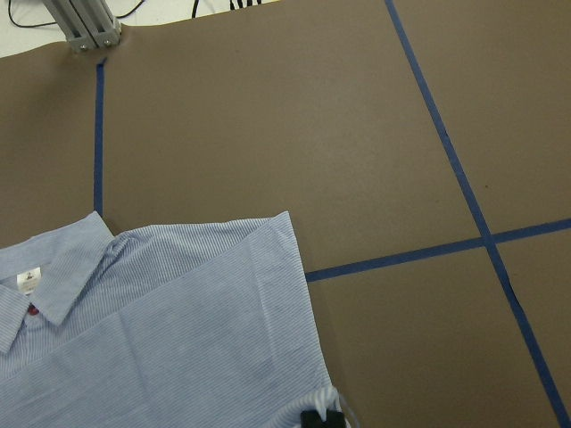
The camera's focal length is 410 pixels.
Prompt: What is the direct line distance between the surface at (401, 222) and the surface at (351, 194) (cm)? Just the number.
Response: 5.9

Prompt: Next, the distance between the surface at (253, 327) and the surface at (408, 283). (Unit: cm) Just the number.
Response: 15.2

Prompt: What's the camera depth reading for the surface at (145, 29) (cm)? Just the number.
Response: 57.9

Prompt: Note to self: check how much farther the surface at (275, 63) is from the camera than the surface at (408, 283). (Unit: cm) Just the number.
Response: 13.7

